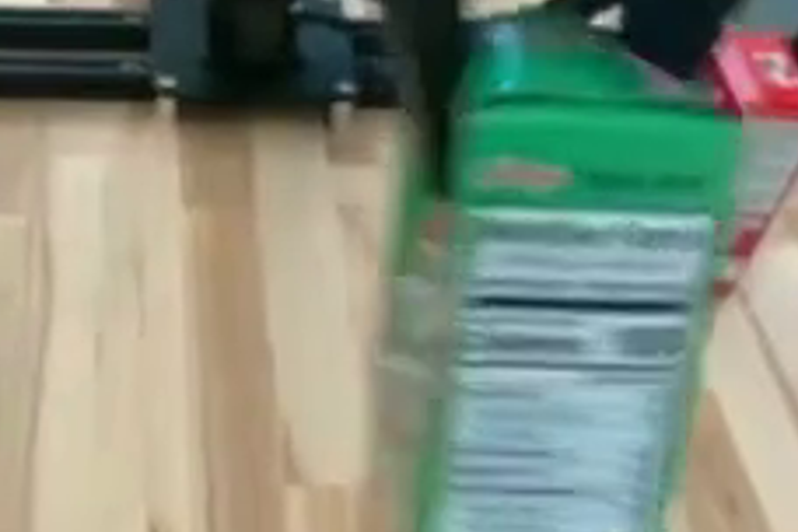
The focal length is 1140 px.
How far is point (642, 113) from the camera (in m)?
0.190
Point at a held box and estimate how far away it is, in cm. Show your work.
Position in the image: (554, 404)
Opposite edges: (436, 370), (688, 409)
Apparent size = √((688 - 436)² + (409 - 370)²) = 255 px
Actual size ≈ 4.8 cm
Distance from the camera = focal length · actual size / apparent size = 1140 · 4.8 / 255 = 21.5 cm
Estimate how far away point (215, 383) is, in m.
0.558
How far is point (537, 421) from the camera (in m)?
0.207
